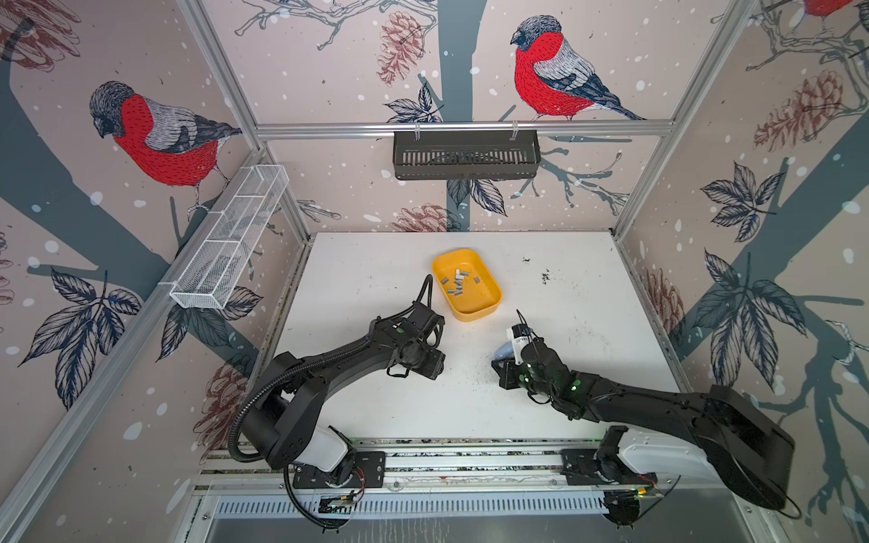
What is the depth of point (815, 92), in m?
0.568
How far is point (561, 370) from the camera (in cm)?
66.2
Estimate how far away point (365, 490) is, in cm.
72.4
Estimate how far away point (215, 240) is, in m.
0.761
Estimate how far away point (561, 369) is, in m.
0.662
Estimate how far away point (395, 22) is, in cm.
78.1
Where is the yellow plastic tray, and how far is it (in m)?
(469, 290), 1.076 m
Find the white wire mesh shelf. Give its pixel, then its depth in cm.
(206, 278), 71.6 cm
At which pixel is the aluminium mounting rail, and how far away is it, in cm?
(467, 467), 76.4 cm
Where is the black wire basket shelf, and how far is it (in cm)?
(430, 157), 108.0 cm
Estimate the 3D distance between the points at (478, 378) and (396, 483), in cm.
30.9
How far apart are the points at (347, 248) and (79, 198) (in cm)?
72.1
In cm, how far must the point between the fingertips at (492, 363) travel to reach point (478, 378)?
6.9
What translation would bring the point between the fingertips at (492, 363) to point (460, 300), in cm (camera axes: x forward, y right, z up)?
18.3, -7.6, 14.0
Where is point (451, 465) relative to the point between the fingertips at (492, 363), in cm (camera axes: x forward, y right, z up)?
-8.9, -10.8, -21.1
